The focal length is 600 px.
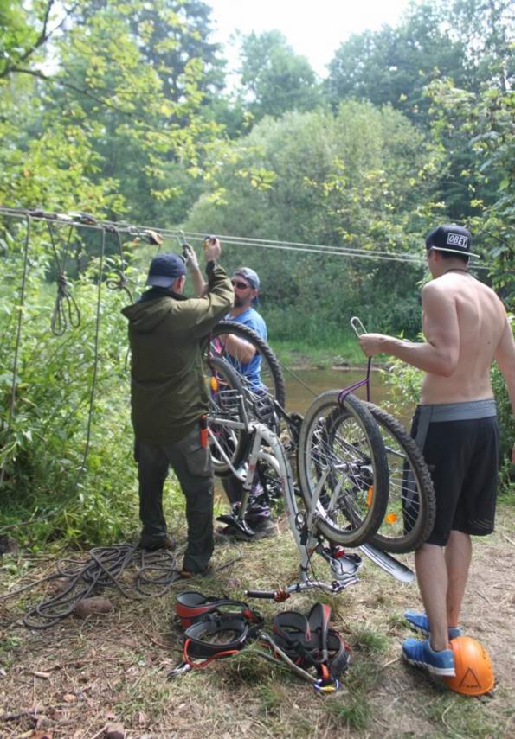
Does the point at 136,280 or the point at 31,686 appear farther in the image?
the point at 136,280

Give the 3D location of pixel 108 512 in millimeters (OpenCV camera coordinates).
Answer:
(-979, 945, 3924)

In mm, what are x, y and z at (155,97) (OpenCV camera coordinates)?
(-1524, -4069, 8906)

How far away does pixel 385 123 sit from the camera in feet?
63.3

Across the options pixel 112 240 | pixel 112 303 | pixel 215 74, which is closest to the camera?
pixel 112 303

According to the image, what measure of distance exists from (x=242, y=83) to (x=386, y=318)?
2586 cm

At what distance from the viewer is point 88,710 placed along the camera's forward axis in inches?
89.6

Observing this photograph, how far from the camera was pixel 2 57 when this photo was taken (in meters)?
6.42

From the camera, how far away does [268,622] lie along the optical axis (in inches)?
112

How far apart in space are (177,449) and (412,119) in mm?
26351

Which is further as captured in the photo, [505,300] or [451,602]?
[505,300]

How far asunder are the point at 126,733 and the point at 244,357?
2.03 m

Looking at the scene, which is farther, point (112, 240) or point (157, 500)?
point (112, 240)

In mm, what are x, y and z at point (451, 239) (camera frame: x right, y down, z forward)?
(789, -529, 2430)

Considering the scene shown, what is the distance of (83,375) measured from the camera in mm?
3992

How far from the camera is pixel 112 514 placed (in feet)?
13.0

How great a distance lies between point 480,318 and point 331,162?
17411 mm

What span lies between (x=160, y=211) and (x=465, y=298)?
88.9 feet

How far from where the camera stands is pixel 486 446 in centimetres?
238

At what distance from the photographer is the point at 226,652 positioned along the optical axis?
8.29ft

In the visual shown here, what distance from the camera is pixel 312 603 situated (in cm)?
304

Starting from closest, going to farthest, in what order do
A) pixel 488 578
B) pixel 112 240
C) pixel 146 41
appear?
pixel 488 578 → pixel 146 41 → pixel 112 240

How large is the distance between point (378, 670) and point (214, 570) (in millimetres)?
1169
